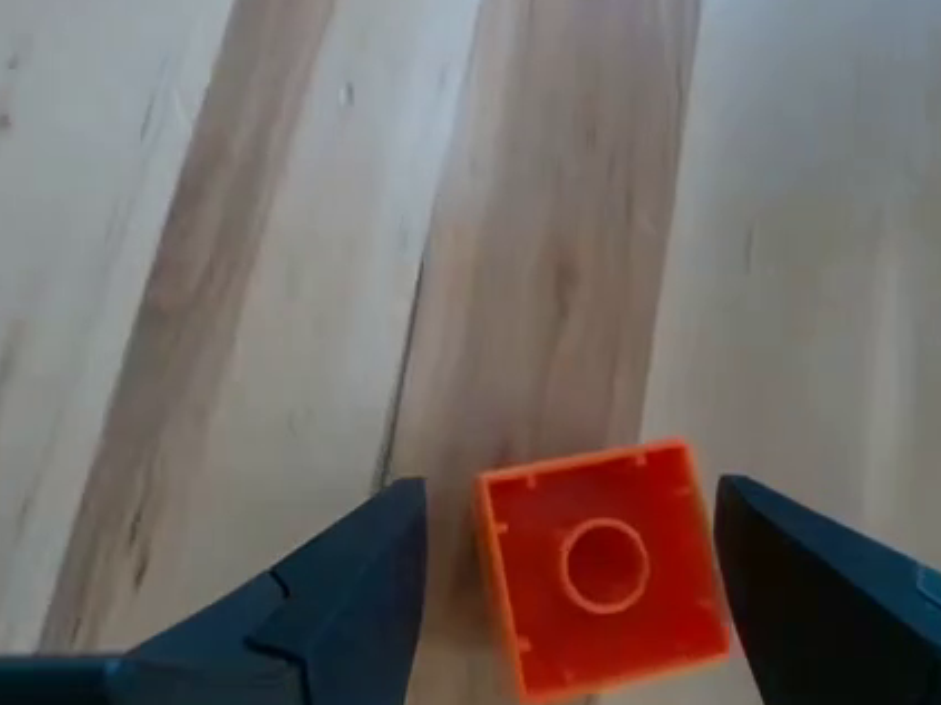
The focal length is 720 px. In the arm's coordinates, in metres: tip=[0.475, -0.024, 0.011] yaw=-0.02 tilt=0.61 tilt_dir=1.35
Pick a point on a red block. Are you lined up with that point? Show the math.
Red block: pixel (598, 570)
Where the gripper would land if it went straight down: (580, 508)
Offset right in the image ≈ 0.002 m
Offset up in the image ≈ -0.009 m
Image right, in the arm's axes = (cos(yaw), sin(yaw)) = (cos(-0.02), sin(-0.02)) = (1.000, -0.020)
Image up, in the arm's axes = (-sin(yaw), cos(yaw)) = (0.020, 1.000)
Move = offset right × image right + offset up × image up = 0.002 × (1.000, -0.020) + (-0.009) × (0.020, 1.000) = (0.002, -0.009) m
Goal = tip + move = (0.475, -0.024) + (0.002, -0.009) = (0.477, -0.033) m
Length of the move = √(0.002² + (-0.009)²) = 0.009 m
Lined up (within 0.02 m)? 0.009 < 0.02, so yes
